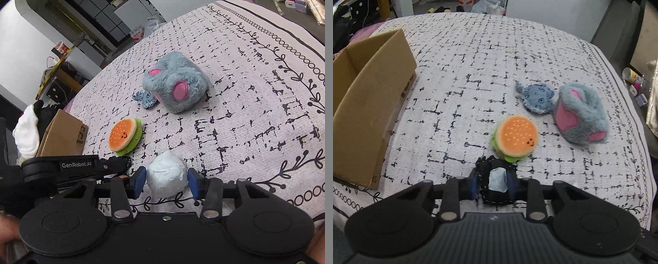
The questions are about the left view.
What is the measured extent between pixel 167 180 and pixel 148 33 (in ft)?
5.96

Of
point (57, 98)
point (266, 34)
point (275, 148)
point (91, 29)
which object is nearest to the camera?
point (275, 148)

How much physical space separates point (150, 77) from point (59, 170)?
0.15 m

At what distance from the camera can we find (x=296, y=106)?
0.11 metres

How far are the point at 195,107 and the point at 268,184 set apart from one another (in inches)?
5.33

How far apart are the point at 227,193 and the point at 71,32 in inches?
146.47

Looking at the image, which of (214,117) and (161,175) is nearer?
(161,175)

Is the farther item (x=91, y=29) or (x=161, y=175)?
(x=91, y=29)

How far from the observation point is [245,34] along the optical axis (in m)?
0.21

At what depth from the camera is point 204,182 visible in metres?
0.10

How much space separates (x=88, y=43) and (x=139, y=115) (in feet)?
10.75

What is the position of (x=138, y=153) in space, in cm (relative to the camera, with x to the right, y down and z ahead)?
(-4.3, 2.8, 22.5)

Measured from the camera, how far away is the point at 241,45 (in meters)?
0.20

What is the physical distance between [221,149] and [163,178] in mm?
71

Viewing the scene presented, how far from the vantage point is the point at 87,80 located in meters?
1.65

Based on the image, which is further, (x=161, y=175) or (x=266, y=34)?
(x=266, y=34)

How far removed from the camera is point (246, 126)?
0.15 meters

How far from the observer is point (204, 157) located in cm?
16.1

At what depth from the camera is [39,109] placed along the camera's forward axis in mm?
700

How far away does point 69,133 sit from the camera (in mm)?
306

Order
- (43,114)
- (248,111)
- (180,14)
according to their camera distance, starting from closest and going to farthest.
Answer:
1. (248,111)
2. (43,114)
3. (180,14)

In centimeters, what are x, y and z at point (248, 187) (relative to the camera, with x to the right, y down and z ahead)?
(4.9, 3.2, 7.8)

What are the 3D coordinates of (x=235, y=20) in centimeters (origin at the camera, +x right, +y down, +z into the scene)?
(16.1, -26.6, 25.4)
